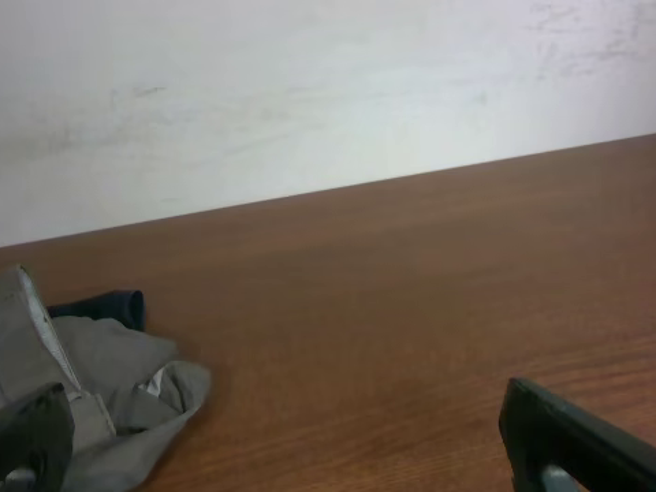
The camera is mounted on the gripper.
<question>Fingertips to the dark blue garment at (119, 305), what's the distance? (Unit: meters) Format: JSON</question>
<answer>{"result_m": 0.349}</answer>
